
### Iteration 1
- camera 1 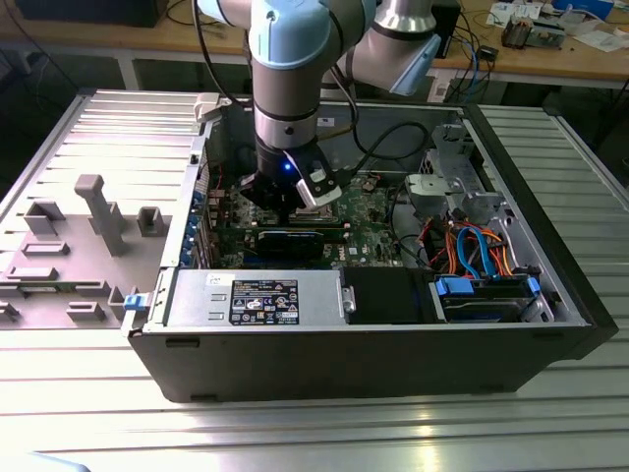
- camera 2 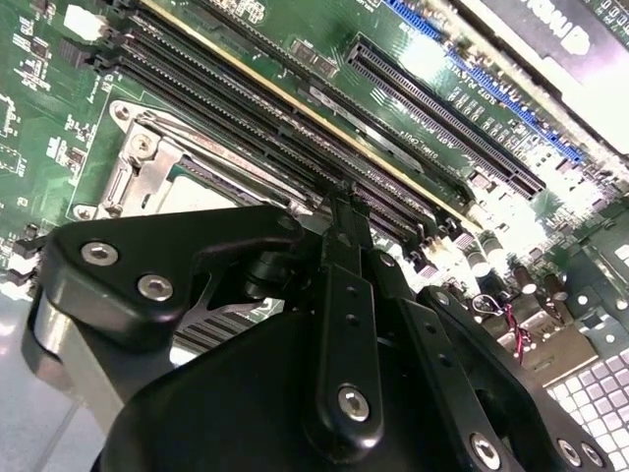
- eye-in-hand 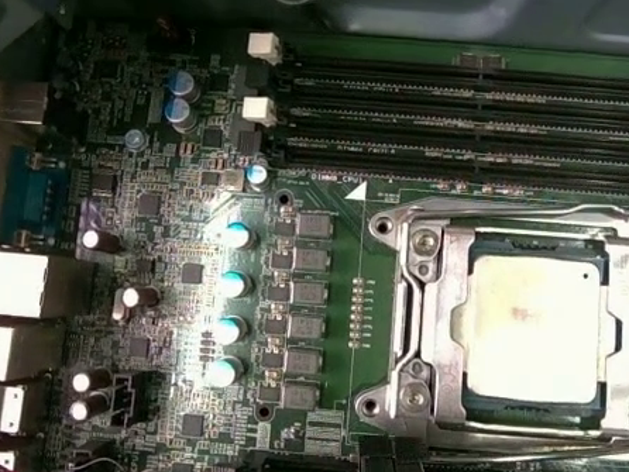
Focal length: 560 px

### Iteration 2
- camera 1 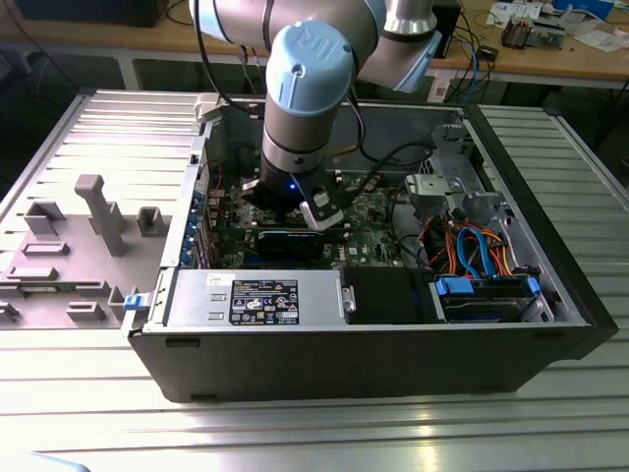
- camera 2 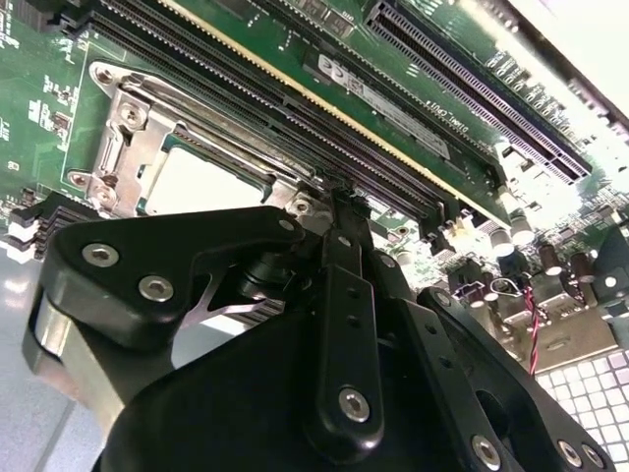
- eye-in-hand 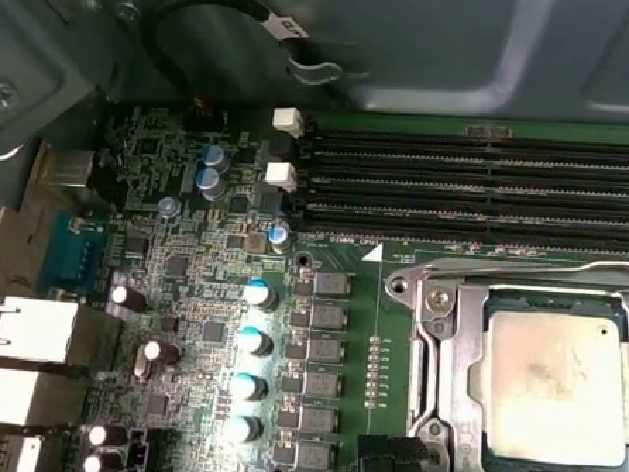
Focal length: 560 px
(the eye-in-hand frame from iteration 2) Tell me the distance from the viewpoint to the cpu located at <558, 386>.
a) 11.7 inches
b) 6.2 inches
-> b
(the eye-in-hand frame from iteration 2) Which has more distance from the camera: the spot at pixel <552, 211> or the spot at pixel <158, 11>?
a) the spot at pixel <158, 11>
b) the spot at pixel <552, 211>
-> b
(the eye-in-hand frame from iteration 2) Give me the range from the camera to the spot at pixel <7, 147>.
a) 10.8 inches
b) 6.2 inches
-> b
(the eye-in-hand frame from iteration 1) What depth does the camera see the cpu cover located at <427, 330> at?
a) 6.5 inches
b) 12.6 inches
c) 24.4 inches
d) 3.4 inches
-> a
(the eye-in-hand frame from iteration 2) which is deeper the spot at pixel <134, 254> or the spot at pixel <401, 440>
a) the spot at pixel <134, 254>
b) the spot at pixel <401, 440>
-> a
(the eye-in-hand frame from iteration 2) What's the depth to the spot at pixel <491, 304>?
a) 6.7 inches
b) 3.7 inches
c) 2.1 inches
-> a
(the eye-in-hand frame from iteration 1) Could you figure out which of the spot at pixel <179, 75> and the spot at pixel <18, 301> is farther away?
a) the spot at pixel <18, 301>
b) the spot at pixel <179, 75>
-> b
